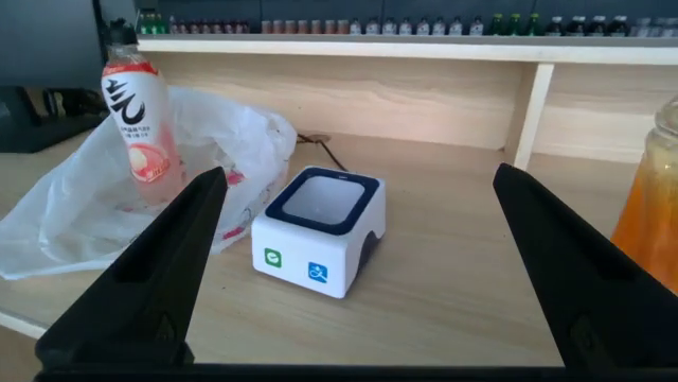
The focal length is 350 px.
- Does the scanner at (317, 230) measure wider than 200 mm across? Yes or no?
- No.
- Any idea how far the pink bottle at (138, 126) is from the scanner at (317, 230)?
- Straight line: 263 mm.
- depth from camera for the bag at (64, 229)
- That's 375 mm.
